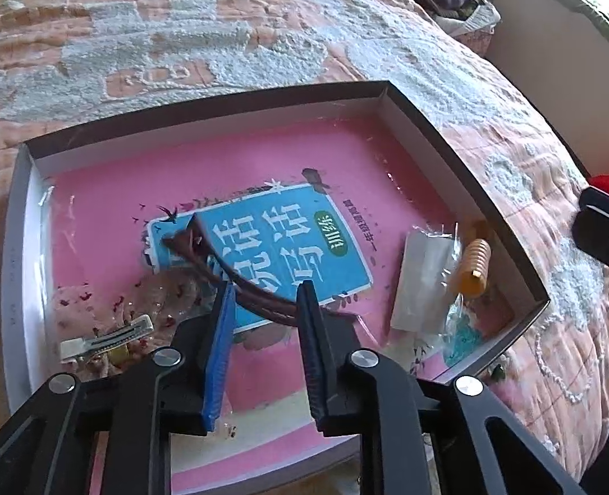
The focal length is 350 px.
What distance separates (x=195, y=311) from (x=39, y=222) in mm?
127

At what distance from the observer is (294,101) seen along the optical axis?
25.2 cm

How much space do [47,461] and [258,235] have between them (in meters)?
0.176

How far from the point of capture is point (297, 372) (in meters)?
0.178

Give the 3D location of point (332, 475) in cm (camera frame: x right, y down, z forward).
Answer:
(1.9, 12.4, 15.8)

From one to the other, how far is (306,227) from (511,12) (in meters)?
1.760

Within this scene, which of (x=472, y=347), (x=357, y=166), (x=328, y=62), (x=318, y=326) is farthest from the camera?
(x=328, y=62)

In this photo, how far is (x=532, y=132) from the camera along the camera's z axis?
36.9cm

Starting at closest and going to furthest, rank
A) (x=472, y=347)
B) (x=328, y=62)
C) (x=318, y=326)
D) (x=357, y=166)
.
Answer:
(x=318, y=326) < (x=472, y=347) < (x=357, y=166) < (x=328, y=62)

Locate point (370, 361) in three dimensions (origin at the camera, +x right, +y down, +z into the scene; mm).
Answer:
(16, 28, 81)

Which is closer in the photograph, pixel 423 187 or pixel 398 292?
pixel 398 292

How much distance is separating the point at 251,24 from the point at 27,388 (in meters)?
0.432

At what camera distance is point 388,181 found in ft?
0.854

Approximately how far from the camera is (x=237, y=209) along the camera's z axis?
0.711 ft

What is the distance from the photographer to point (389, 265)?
0.221 meters

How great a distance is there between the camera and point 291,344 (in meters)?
0.184

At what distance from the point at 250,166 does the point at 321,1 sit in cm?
40.0

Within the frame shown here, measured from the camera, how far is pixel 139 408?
0.199 ft

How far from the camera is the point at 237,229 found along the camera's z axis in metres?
0.209

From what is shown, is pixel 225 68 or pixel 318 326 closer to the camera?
pixel 318 326

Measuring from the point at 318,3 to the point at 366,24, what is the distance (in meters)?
0.088

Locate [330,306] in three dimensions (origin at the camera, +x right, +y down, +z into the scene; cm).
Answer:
(1.5, 3.5, 20.0)

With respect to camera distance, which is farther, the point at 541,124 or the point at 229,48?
the point at 541,124
